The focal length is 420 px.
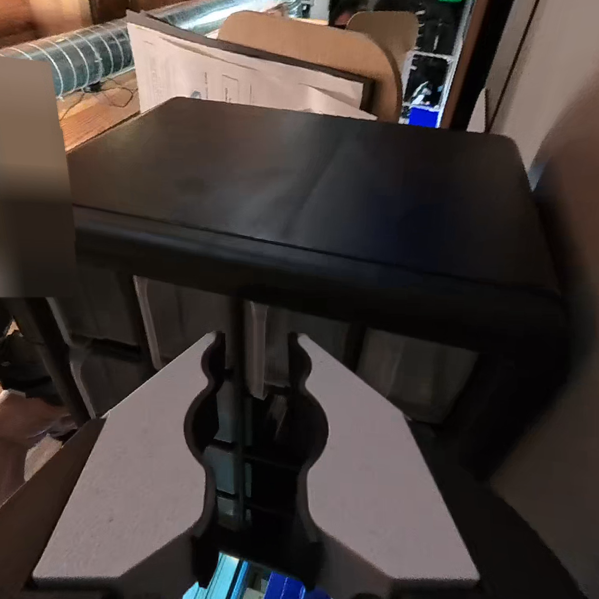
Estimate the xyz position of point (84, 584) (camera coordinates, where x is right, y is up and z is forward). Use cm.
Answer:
(-3.2, -4.2, 5.3)

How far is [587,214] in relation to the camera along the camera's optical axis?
0.529ft

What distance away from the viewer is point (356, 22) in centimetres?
159.9

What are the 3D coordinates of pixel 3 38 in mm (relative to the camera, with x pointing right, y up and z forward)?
(-1953, 1639, 2913)

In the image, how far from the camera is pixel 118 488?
2.70 inches

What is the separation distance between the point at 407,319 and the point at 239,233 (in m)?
0.063

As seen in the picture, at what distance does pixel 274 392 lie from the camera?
0.616 ft

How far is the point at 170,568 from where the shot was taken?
0.196ft

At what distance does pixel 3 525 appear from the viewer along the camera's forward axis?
5.9 centimetres

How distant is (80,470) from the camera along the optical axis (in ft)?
0.235

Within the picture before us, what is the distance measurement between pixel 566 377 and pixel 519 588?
0.091 m

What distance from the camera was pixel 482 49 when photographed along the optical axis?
5.163 feet

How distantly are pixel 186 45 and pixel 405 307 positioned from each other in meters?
0.531

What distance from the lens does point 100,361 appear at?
7.86 inches

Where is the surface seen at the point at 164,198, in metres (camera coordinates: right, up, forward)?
(-0.053, 0.036, 0.167)
